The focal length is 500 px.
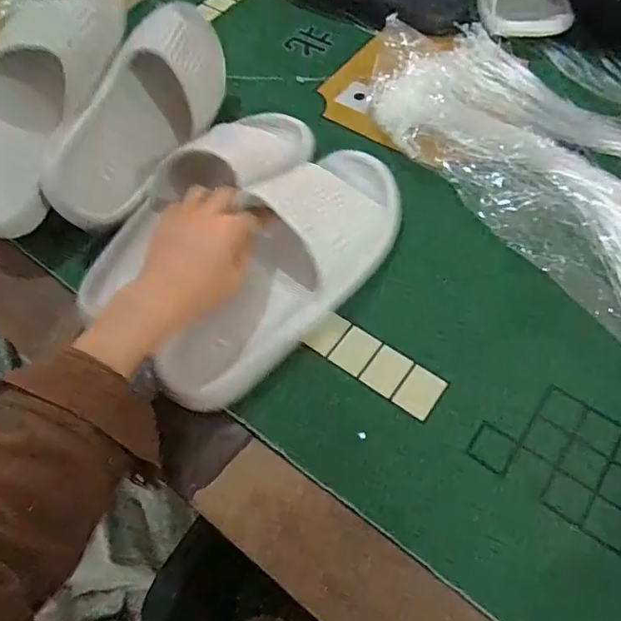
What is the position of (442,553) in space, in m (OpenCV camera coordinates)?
(0.091, 0.168, 0.343)

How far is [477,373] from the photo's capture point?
40.0 centimetres

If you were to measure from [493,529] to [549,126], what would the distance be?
0.415 meters

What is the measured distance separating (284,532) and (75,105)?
1.384 ft

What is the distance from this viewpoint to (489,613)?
1.049 feet

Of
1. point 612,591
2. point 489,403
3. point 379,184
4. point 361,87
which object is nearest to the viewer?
point 612,591

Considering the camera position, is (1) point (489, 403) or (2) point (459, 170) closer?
(1) point (489, 403)

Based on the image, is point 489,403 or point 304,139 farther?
point 304,139

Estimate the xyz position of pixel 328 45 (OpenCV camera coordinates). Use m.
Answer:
(0.023, -0.343, 0.650)

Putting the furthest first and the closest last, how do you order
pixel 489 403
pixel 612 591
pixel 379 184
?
pixel 379 184
pixel 489 403
pixel 612 591

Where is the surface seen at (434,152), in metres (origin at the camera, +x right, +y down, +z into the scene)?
(0.126, -0.160, 0.509)

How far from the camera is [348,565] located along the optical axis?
0.341m

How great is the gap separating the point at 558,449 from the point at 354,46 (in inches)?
21.05

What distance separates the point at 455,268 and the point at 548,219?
0.105 metres

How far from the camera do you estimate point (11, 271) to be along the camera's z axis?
50.0 cm

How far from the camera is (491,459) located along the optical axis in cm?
36.7

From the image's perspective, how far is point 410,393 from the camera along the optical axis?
39.6cm

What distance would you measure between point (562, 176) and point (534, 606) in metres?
0.377

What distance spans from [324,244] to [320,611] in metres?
0.270

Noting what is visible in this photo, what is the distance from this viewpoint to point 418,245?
1.547 feet

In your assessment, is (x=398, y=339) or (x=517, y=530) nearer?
(x=517, y=530)

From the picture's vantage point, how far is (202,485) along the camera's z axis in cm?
36.9

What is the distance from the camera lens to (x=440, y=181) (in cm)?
50.3
